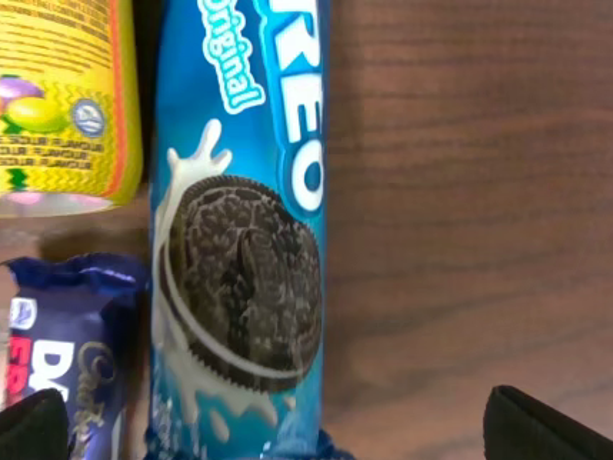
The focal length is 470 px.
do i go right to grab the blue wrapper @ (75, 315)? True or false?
False
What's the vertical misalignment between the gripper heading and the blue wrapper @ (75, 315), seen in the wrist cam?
Up: 0.3 inches
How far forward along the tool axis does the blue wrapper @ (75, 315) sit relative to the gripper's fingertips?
Around 1.2 inches
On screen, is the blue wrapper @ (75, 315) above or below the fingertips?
Above
